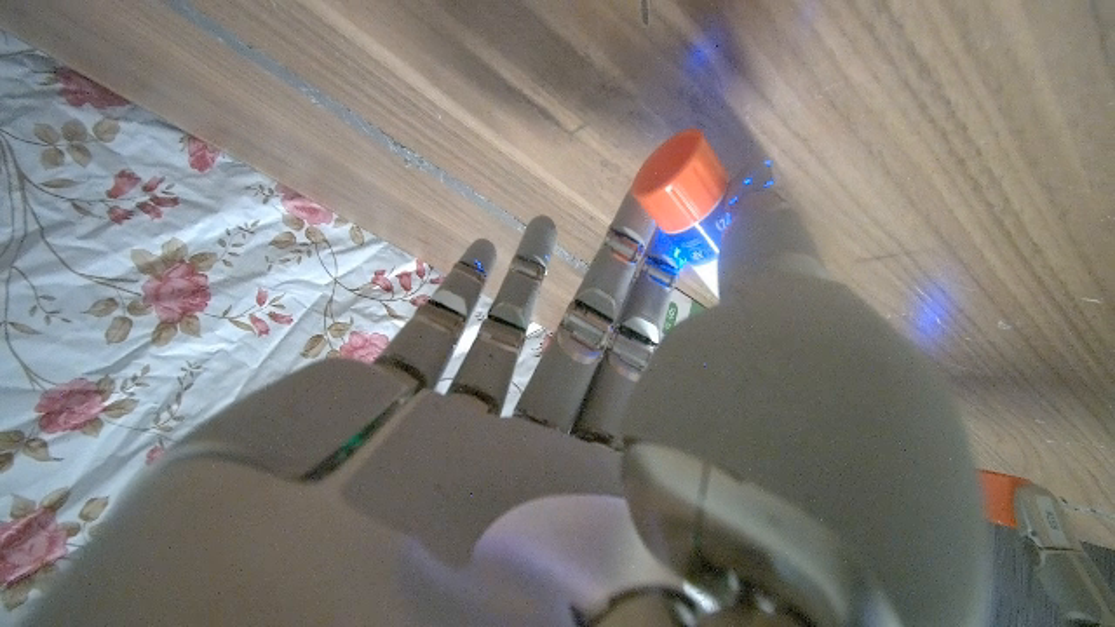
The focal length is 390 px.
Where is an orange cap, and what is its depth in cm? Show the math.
Location: (680, 185)
Endpoints: (656, 151), (707, 213)
Apparent size = sqrt((707 - 656)^2 + (213 - 151)^2) = 80 px
Real size ≈ 2.5 cm
Distance = focal length * real size / apparent size = 390 * 2.5 / 80 = 12.2 cm
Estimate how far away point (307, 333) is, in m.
0.457
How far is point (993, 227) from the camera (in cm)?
14.7
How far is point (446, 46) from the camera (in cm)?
16.9
